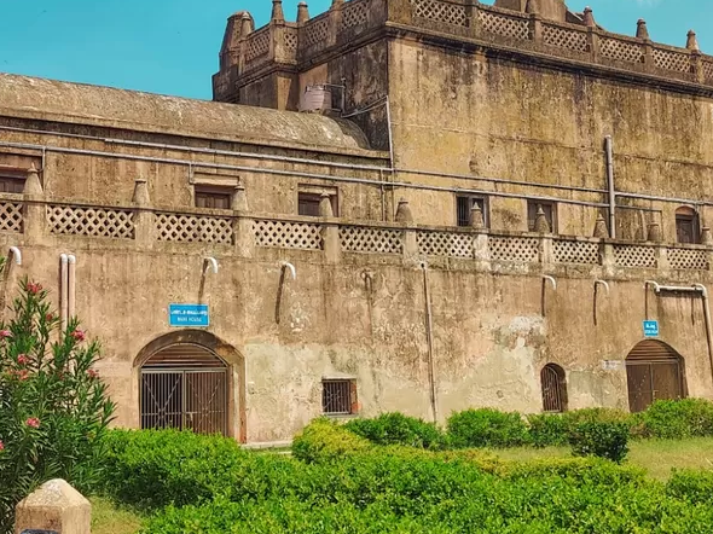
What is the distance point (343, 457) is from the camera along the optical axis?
12223 millimetres

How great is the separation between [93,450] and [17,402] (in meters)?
1.00

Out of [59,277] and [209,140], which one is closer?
[59,277]

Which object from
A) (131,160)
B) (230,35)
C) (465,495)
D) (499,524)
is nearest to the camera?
(499,524)

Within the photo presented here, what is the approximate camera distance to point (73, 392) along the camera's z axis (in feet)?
32.0

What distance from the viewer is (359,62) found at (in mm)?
24201

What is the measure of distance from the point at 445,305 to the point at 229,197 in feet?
15.3

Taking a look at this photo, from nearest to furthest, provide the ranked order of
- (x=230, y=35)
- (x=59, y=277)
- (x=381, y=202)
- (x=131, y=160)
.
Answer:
(x=59, y=277)
(x=131, y=160)
(x=381, y=202)
(x=230, y=35)

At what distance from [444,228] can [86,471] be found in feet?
40.7

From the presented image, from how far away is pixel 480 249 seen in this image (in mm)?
21420

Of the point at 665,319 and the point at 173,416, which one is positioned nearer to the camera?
the point at 173,416

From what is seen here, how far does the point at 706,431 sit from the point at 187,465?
12.6 metres

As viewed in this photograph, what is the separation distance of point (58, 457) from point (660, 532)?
522cm

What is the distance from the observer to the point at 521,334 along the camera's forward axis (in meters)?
21.7

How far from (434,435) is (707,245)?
11.4 metres

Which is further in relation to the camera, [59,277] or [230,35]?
[230,35]

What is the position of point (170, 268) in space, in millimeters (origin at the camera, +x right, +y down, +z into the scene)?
(-3010, 21, 17578)

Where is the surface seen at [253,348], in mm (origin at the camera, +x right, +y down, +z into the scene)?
(-1737, 1360, 18261)

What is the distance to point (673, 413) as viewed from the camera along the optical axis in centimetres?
2055

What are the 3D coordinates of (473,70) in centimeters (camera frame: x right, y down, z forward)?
(267, -450, 2467)

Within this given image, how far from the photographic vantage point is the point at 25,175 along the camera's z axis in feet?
61.7

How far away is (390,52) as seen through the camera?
23.3 metres

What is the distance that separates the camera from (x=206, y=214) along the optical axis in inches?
715
